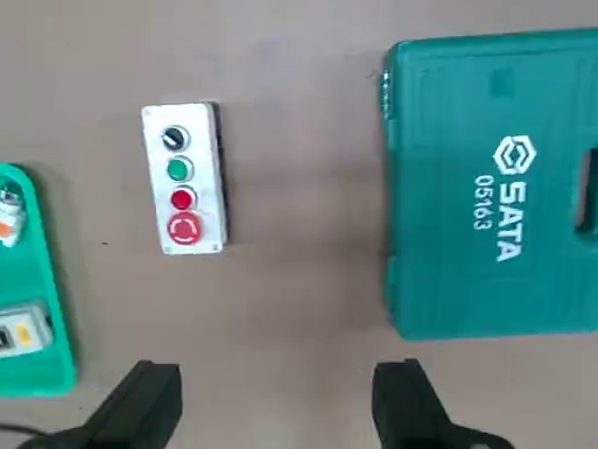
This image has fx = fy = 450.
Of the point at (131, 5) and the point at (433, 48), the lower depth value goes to the point at (433, 48).
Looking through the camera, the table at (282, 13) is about 51 cm away.
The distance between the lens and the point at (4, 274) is 62 cm.
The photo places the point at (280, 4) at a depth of 51 cm.
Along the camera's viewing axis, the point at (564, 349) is 62 cm out.
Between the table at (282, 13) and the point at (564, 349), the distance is 58 cm.
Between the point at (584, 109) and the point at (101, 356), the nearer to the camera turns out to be the point at (584, 109).
